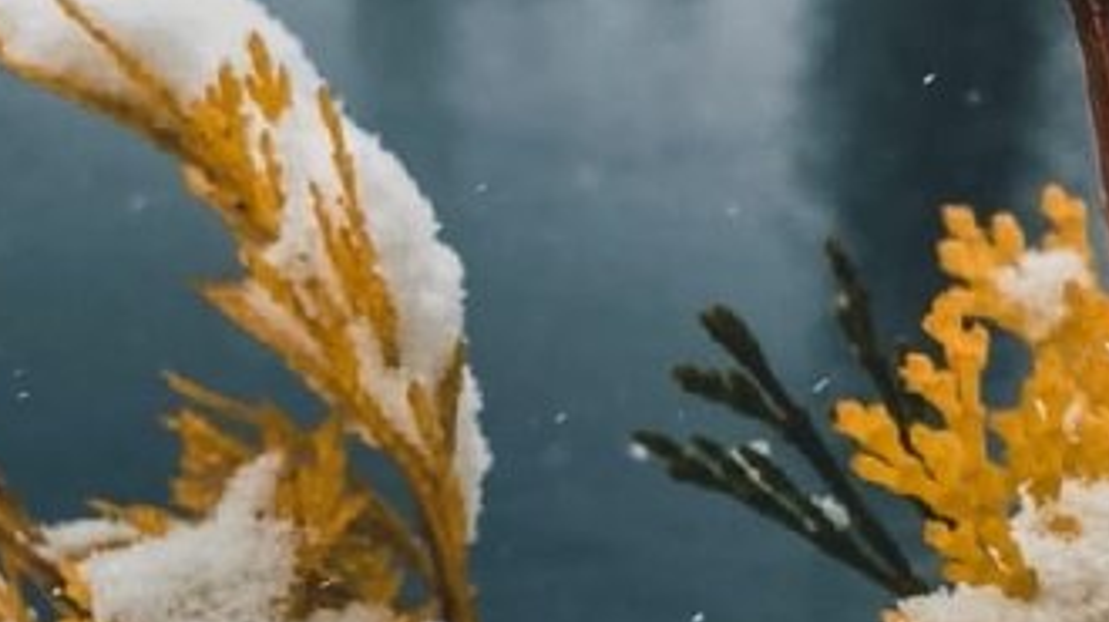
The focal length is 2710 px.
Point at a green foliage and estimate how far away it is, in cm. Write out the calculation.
Position in the image: (794, 435)
Edges: (734, 311), (882, 590)
Span in the image = sqrt((882 - 734)**2 + (590 - 311)**2) = 316 px
Actual span ~ 3.2 cm
Distance = focal length * actual span / span in the image = 2710 * 3.2 / 316 = 27.4 cm
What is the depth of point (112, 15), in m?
0.307
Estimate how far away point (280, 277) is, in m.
0.295
